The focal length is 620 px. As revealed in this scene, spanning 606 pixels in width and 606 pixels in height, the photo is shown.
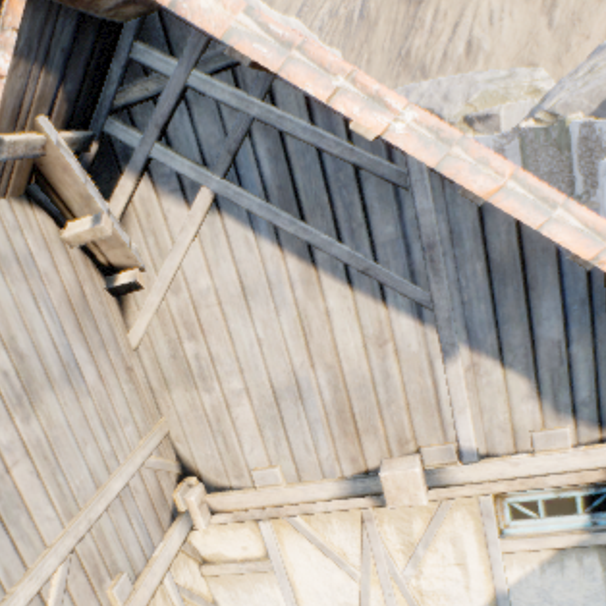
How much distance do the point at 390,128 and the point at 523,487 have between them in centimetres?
227

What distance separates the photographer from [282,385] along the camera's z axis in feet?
11.8

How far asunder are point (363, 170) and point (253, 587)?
288cm

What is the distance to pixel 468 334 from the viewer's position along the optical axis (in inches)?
130

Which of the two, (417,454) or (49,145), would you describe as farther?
(417,454)

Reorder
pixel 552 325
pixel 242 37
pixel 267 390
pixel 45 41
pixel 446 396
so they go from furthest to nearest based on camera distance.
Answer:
1. pixel 267 390
2. pixel 446 396
3. pixel 552 325
4. pixel 45 41
5. pixel 242 37

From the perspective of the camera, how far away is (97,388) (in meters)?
3.20

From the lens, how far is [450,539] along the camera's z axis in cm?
376

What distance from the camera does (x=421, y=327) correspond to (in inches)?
131

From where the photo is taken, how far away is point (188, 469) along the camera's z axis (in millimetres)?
3860

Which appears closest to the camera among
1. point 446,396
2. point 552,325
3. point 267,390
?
point 552,325

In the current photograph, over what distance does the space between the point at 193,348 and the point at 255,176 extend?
3.37 feet

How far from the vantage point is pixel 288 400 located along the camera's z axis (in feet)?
11.8

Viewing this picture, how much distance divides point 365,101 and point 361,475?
2.16 m

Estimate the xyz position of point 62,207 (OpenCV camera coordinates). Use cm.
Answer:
(-123, -46, 321)

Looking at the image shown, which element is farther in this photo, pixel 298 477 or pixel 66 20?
pixel 298 477

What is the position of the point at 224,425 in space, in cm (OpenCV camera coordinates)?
(-49, 77, 373)

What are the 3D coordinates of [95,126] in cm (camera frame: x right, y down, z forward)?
(-109, -88, 336)

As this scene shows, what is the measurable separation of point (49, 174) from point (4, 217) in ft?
1.08

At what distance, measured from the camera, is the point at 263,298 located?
3.47 meters

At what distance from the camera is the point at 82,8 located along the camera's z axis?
277cm

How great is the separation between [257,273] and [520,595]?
2.62 m

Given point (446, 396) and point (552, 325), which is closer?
point (552, 325)
